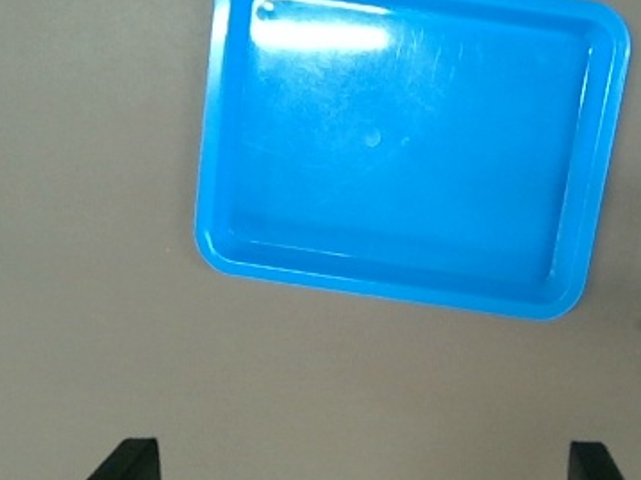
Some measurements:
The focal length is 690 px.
pixel (152, 373) depth (from camera) (centimetres) ... 66.9
sensor-to-pixel (375, 18) distance (centimetres) ... 56.8
pixel (593, 173) / pixel (457, 338) distance (centimetres) ... 18.8
